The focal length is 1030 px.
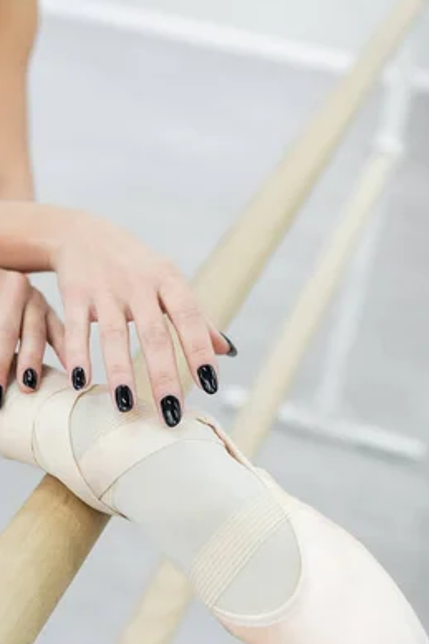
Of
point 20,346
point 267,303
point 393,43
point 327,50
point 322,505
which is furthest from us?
point 327,50

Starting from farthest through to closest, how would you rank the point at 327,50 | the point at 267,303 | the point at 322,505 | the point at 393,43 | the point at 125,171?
the point at 327,50 > the point at 125,171 > the point at 267,303 > the point at 322,505 > the point at 393,43

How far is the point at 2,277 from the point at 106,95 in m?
2.69

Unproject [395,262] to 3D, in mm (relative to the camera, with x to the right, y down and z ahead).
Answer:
(426, -140, 2453)

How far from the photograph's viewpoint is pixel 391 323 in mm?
2192

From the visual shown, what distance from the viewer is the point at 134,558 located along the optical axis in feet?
4.86

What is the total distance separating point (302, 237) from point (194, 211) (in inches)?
10.6

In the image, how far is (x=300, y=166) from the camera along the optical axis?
0.77m

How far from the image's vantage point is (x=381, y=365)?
205 centimetres

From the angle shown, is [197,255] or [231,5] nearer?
[197,255]

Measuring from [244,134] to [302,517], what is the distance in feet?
8.84

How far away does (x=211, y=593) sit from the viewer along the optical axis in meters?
0.38

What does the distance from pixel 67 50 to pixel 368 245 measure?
2042mm

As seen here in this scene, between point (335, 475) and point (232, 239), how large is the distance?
1161 mm

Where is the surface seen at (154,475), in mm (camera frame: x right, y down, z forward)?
(-23, 60, 402)

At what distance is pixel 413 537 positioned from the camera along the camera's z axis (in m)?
1.61

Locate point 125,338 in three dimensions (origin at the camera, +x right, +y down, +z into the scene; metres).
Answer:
(-0.04, 0.01, 0.45)

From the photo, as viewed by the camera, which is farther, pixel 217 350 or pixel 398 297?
pixel 398 297

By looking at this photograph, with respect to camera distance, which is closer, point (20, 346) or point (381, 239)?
point (20, 346)

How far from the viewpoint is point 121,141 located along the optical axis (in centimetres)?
281

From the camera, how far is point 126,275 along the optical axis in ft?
1.57

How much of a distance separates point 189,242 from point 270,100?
1.13 m

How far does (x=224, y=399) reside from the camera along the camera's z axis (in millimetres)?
1809
